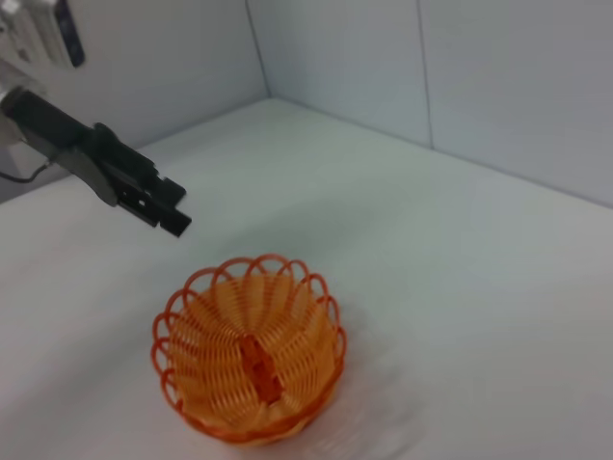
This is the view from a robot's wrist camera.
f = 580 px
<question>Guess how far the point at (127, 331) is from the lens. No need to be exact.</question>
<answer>50cm, roughly.</answer>
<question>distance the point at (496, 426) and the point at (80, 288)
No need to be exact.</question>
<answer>Best guess: 41cm.</answer>
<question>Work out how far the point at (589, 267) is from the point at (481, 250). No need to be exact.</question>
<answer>It comes to 8cm.</answer>
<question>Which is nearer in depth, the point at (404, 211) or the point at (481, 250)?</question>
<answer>The point at (481, 250), I think.</answer>
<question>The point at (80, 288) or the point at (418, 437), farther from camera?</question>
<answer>The point at (80, 288).</answer>
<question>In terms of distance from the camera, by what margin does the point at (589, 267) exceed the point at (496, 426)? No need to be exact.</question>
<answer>10cm.</answer>
